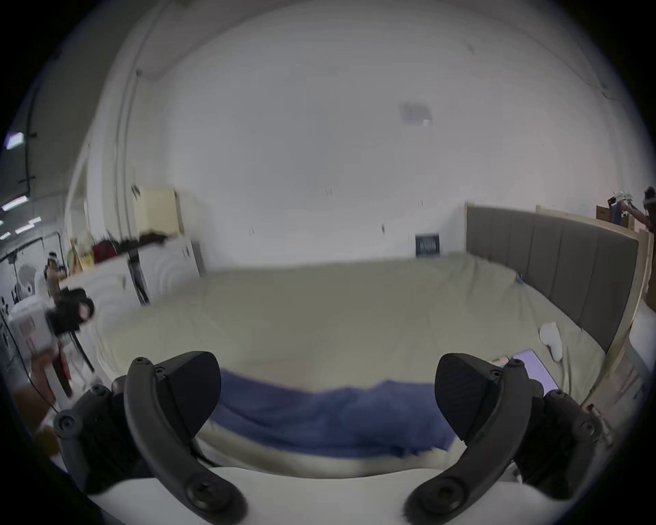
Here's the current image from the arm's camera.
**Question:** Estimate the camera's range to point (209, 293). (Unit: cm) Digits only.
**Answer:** 98.2

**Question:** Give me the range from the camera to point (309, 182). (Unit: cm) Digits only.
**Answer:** 126.9

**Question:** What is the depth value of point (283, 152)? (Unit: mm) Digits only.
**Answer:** 1234

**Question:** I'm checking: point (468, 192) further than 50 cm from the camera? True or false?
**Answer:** true

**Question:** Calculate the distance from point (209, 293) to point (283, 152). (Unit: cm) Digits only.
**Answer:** 106.9

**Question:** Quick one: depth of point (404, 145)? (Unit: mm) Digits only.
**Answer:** 1083

